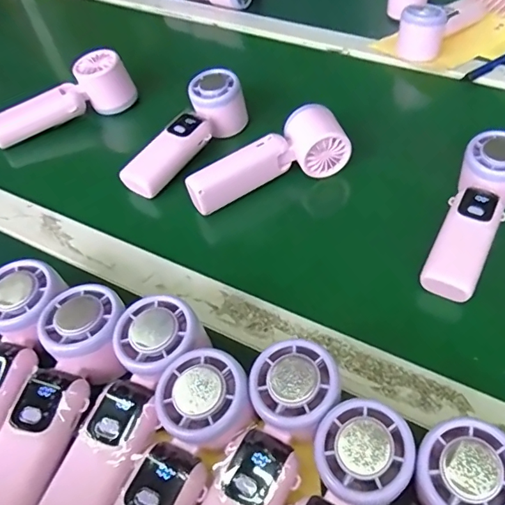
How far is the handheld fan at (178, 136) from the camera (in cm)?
51.2
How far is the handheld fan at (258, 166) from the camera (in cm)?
48.1
